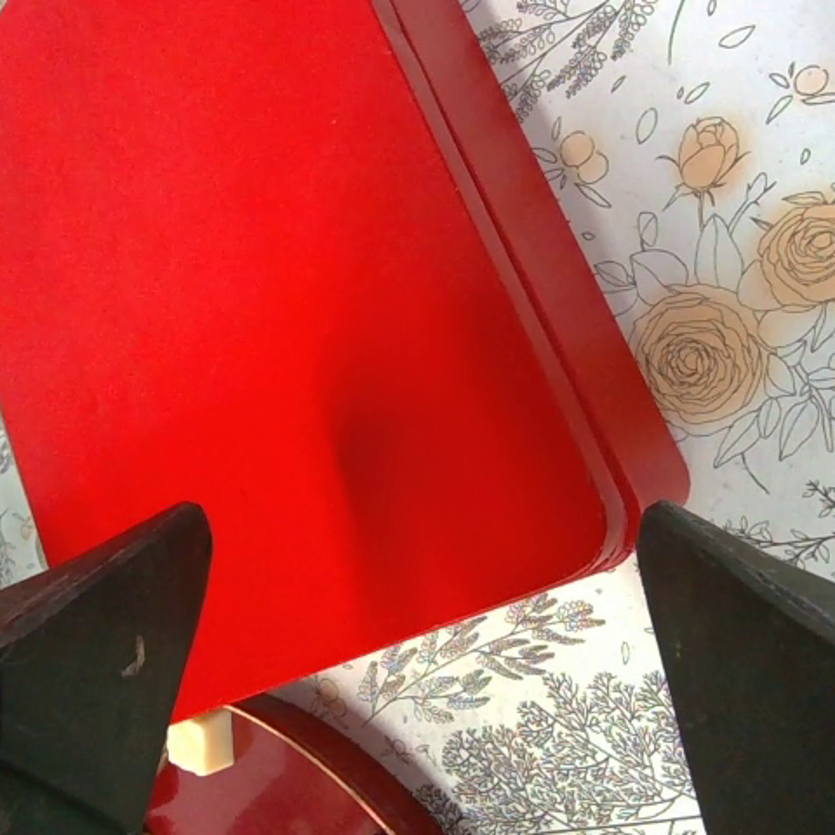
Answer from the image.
Input: Looking at the gripper, is the red box lid off to its left or its right?
Output: With respect to the fingers, the red box lid is located on the left.
Input: Project the fingertip-to-red box lid vector onto the approach axis: how long is it? No need to be exact.
Output: Projected onto the approach axis, the distance from the fingertips to the red box lid comes to 0.06 m.
